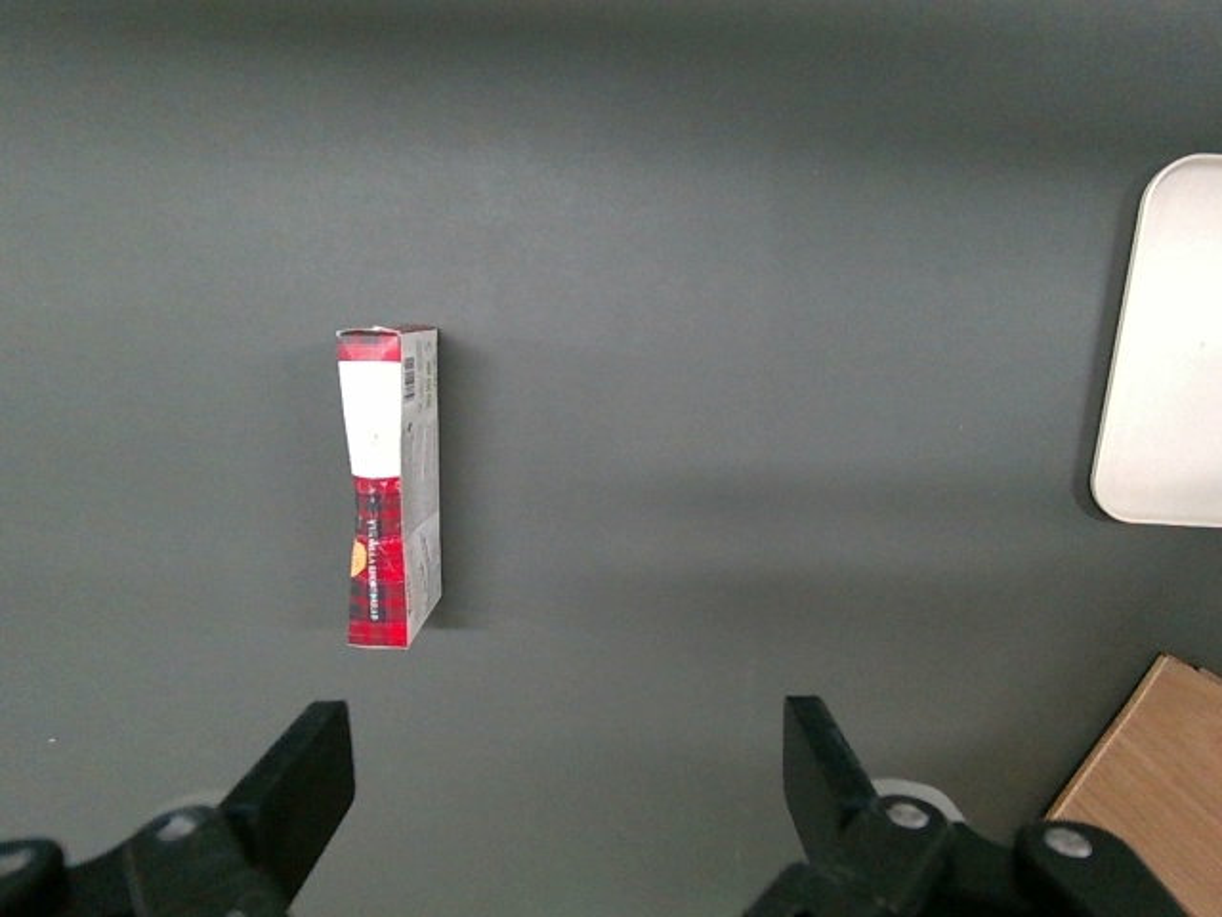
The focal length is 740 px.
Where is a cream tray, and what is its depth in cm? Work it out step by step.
Location: (1165, 342)
Endpoints: (1155, 176), (1155, 524)
Span in the image = 524 - 176 = 348 px
Real span ~ 24.4 cm
Distance = focal length * real span / span in the image = 740 * 24.4 / 348 = 51.9 cm
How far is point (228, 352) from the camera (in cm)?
51.5
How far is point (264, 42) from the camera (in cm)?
47.7
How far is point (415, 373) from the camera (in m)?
0.46
